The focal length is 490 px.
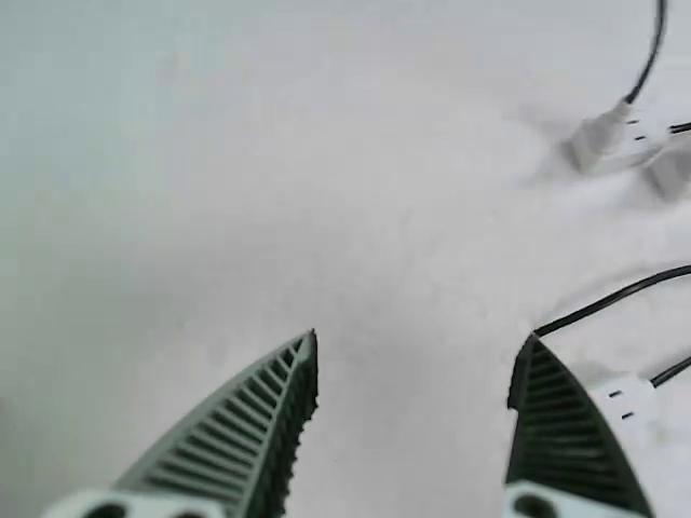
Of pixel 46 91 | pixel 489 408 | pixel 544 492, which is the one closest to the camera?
pixel 544 492

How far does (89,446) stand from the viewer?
261 millimetres

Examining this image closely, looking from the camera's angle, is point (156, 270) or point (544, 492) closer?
point (544, 492)

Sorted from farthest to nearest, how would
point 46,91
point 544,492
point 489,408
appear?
1. point 46,91
2. point 489,408
3. point 544,492

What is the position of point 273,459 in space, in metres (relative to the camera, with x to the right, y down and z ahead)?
(-0.011, 0.038, 0.091)

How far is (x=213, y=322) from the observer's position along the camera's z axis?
27.4 centimetres

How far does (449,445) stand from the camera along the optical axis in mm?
256

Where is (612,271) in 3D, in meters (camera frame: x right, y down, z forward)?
(0.153, 0.010, 0.272)

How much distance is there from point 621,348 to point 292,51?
0.260 metres

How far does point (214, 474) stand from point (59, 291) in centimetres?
24.2

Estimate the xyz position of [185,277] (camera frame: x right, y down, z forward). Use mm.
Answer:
(-86, 14, 281)

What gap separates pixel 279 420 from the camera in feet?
0.322

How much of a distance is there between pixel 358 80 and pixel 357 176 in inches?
2.51

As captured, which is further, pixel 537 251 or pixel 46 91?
pixel 46 91

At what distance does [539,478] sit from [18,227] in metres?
0.312

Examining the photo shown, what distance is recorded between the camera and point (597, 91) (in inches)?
11.71

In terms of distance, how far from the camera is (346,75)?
12.12 inches

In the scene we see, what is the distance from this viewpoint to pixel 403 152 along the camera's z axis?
294 mm

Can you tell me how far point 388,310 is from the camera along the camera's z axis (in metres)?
0.272

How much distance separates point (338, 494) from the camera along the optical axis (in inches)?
9.92

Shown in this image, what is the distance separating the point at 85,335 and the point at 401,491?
0.191 metres

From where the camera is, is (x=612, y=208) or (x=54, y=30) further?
(x=54, y=30)

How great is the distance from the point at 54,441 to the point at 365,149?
23.6 centimetres
